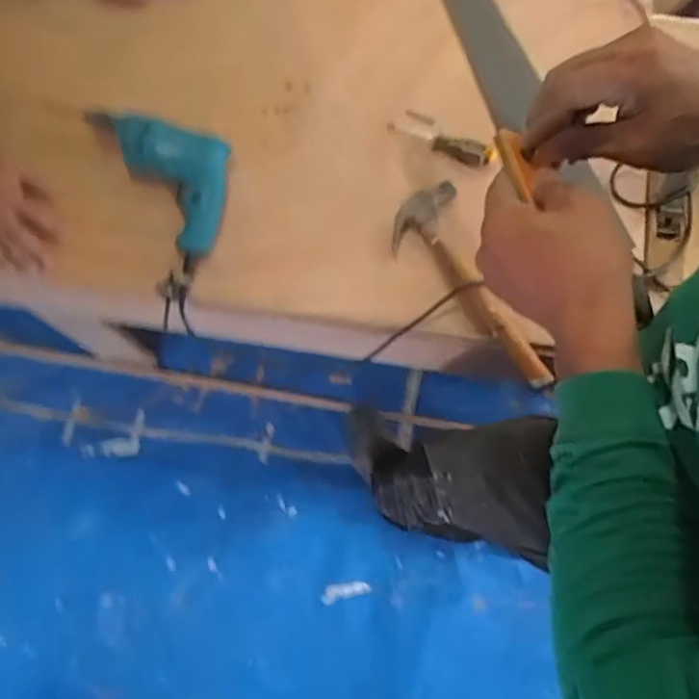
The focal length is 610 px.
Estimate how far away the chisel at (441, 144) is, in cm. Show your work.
Opposite edges: (388, 125), (493, 160)
Actual span ≈ 16.5 cm
Apparent span = √((493 - 388)² + (160 - 125)²) = 111 px
Distance from the camera = focal length × actual span / apparent span = 610 × 16.5 / 111 = 90.7 cm
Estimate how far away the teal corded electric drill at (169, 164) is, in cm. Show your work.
Opposite edges: (98, 110), (202, 257)
Actual span ≈ 25.3 cm
Apparent span = √((202 - 98)² + (257 - 110)²) = 180 px
Distance from the camera = focal length × actual span / apparent span = 610 × 25.3 / 180 = 85.7 cm
